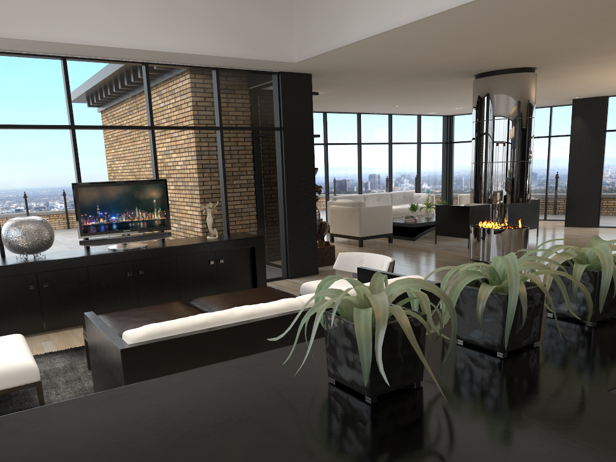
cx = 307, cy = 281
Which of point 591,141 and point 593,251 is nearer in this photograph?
point 593,251

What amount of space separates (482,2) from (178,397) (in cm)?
432

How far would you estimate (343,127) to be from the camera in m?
12.4

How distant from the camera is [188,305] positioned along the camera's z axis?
4.31m

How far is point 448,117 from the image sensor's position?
14.1 metres

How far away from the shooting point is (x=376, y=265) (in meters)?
5.05

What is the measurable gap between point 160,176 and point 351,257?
2611 millimetres

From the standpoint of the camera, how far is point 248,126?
6814mm

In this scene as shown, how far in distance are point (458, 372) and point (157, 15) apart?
215 inches

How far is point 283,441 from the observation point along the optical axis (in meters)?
0.87

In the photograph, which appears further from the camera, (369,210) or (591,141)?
(591,141)

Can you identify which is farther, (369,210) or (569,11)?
(369,210)

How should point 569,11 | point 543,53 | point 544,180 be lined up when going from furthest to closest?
1. point 544,180
2. point 543,53
3. point 569,11

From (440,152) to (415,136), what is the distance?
3.29 feet

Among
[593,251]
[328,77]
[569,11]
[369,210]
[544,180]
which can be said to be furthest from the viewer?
[544,180]

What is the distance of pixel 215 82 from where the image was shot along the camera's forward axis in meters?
6.48

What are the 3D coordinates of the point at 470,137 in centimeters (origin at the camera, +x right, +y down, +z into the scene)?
(427, -381, 1400)

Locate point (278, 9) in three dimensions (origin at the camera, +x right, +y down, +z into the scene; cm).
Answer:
(-34, -313, 609)

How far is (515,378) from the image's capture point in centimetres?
109

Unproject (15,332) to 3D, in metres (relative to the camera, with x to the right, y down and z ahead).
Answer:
(-2.79, 0.49, 5.08)

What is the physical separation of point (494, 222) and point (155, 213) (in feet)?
16.1

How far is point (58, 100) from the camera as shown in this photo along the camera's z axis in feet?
18.4

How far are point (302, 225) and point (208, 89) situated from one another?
2.13 metres
